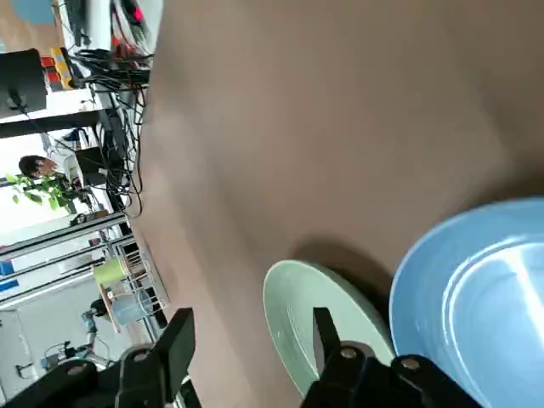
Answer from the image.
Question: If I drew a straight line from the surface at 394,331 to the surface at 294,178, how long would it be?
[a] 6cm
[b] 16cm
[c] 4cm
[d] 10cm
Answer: b

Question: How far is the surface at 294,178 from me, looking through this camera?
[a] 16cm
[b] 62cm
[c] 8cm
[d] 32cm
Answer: d

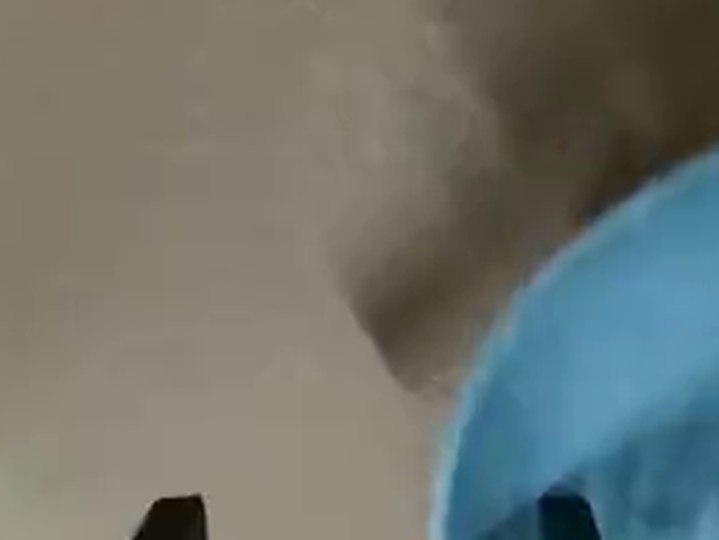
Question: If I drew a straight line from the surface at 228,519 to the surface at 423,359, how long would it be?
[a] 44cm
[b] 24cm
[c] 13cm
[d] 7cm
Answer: d

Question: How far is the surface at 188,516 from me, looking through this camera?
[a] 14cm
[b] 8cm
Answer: a

